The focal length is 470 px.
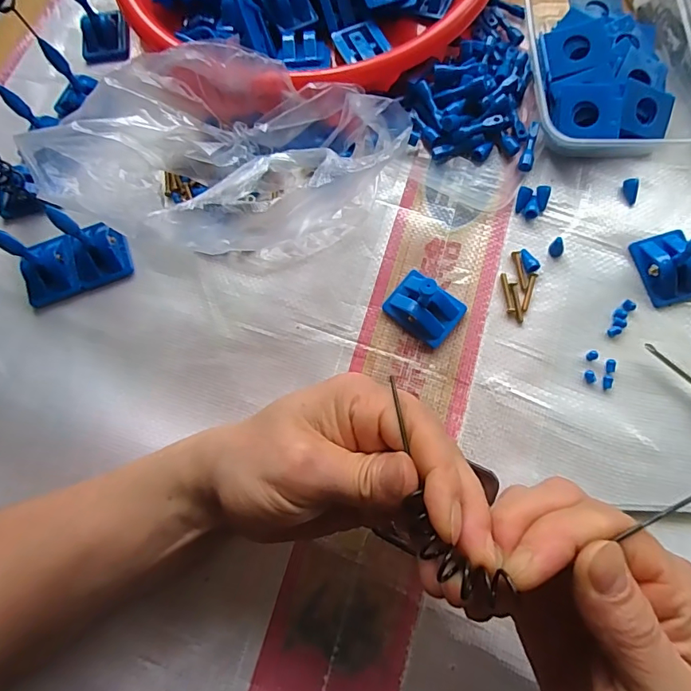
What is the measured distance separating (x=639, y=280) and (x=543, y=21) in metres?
0.214

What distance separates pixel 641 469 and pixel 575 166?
201 mm

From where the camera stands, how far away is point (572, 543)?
16.7cm

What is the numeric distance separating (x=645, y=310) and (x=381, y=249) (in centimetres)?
17.3

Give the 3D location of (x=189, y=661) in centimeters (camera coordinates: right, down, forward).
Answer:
(-8.1, 16.3, 26.8)

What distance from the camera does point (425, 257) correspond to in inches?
12.14

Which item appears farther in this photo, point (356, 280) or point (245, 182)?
point (356, 280)

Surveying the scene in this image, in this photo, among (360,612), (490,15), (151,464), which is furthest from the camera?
(490,15)

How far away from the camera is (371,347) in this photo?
29.8 centimetres

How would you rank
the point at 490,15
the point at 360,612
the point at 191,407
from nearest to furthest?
the point at 360,612 → the point at 191,407 → the point at 490,15

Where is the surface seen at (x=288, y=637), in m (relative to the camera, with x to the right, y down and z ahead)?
(-0.029, 0.152, 0.266)

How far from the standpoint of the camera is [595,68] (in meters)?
0.293

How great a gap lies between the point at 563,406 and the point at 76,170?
0.340 m

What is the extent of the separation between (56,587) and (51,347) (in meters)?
0.148

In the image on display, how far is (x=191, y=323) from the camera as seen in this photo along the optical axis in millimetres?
311

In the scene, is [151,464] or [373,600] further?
[373,600]

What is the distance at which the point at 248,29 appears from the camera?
0.307 m

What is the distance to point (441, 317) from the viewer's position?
0.287 m

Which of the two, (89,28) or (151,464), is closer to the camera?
(151,464)

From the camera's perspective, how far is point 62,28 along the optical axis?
1.242ft

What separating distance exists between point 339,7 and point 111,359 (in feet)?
0.996

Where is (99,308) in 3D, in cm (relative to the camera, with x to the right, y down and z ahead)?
(-16.3, -2.7, 31.9)

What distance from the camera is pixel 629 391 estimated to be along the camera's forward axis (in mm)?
280
